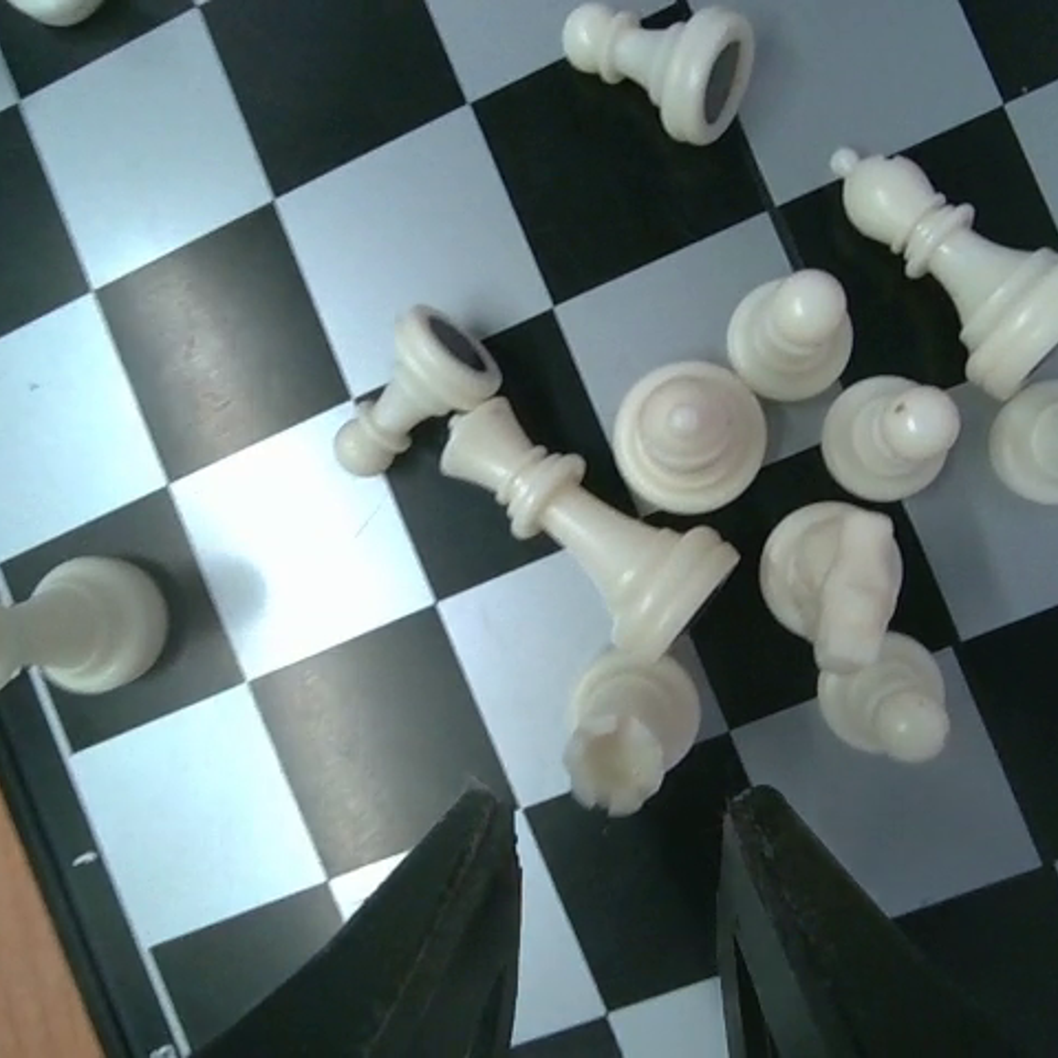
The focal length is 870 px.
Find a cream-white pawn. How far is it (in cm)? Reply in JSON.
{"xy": [691, 65], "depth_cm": 10.3}
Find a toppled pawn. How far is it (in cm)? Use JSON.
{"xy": [893, 428], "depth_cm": 9.2}
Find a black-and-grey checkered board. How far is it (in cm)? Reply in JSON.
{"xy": [177, 210], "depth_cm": 12.6}
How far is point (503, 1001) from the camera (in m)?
0.084
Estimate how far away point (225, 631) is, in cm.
12.7
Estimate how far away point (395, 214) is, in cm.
12.2
